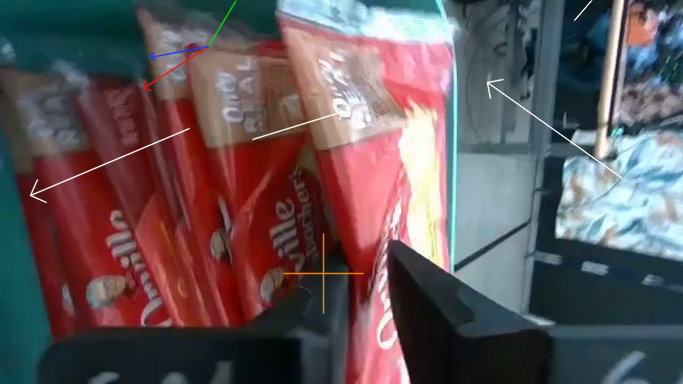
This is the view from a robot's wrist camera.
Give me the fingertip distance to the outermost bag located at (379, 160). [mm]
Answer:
Measured from the fingertips, the outermost bag located at (379, 160) is 31 millimeters away.
